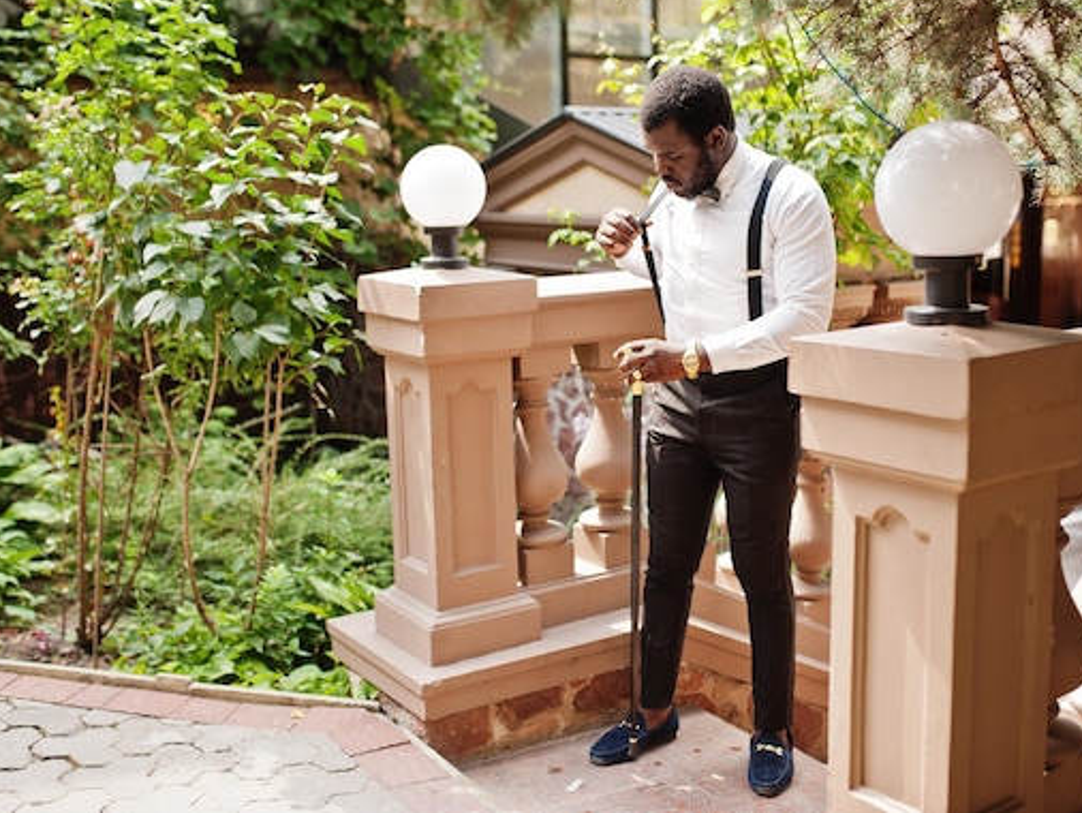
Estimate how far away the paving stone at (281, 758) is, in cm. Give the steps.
Edges: (232, 753), (320, 753)
Physical span ≈ 24.5 cm
Span in pixels = 320 − 232 = 88 px
Focal length ≈ 1300 px
Depth = focal length × physical span ÷ span in pixels = 1300 × 24.5 ÷ 88 = 361.9 cm
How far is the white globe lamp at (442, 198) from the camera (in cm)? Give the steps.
Edges: (442, 143), (442, 268)
Physical span ≈ 37.8 cm
Span in pixels = 268 − 143 = 125 px
Depth = focal length × physical span ÷ span in pixels = 1300 × 37.8 ÷ 125 = 393.1 cm
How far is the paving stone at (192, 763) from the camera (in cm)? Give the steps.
Edges: (152, 762), (235, 762)
Physical span ≈ 23.0 cm
Span in pixels = 235 − 152 = 83 px
Depth = focal length × physical span ÷ span in pixels = 1300 × 23.0 ÷ 83 = 360.2 cm
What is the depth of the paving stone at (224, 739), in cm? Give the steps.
Edges: (194, 727), (254, 729)
Physical span ≈ 17.3 cm
Span in pixels = √((254 − 194)² + (729 − 727)²) = 60 px
Depth = focal length × physical span ÷ span in pixels = 1300 × 17.3 ÷ 60 = 374.8 cm
